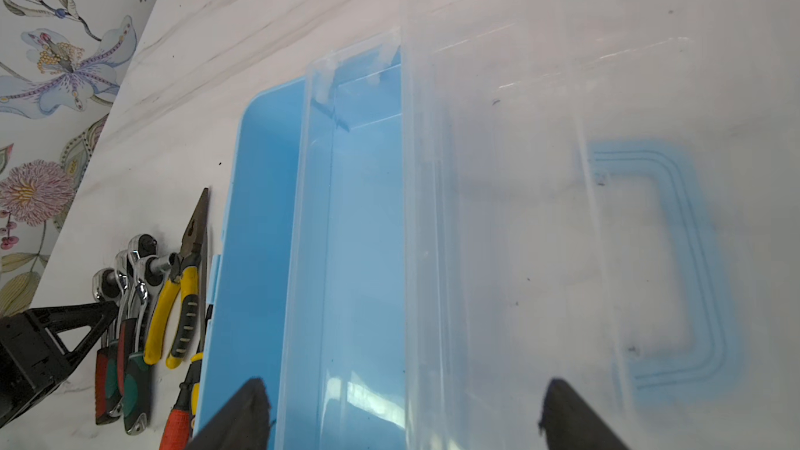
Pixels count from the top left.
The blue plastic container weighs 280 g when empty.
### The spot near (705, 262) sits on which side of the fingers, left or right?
Right.

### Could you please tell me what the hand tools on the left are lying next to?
The hand tools are lying next to a blue plastic container.

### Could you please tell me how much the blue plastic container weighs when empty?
280 g

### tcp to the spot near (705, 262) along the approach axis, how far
About 9.8 centimeters.

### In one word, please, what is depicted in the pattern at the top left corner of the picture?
Flower

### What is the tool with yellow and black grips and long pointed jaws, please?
Needle-nose pliers

